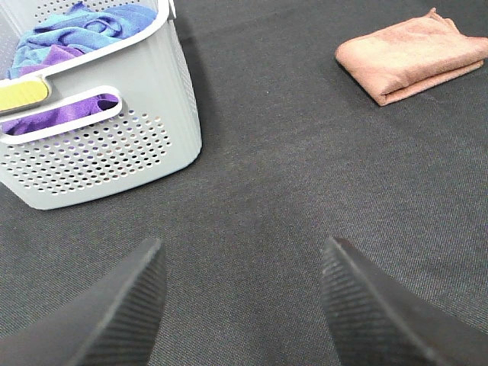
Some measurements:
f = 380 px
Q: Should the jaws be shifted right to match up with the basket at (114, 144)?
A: No
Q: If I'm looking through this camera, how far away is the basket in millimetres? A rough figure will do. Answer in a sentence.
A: I'd say 401 mm.
